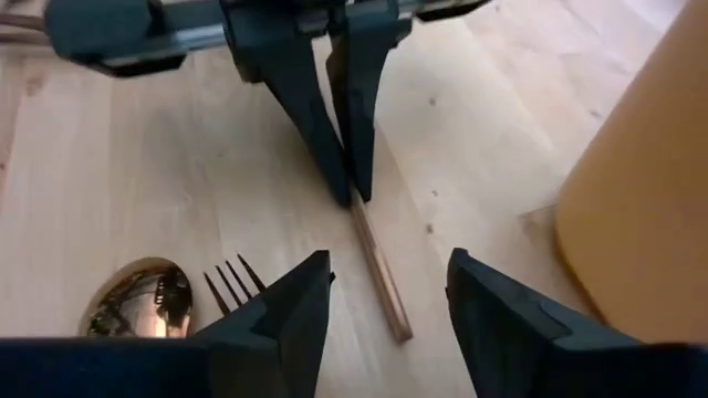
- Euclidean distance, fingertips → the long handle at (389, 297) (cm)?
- 5.2 centimeters
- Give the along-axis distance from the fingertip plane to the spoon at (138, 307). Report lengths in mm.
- 24 millimeters
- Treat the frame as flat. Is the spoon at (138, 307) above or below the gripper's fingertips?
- Below
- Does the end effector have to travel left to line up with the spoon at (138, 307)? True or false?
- True
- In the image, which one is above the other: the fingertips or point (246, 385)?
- The fingertips
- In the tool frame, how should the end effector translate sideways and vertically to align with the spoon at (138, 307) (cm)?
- Left by 9.9 centimeters, then down by 3.5 centimeters
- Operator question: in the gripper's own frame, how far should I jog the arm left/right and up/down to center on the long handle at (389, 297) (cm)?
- Right by 0.4 centimeters, then down by 3.8 centimeters
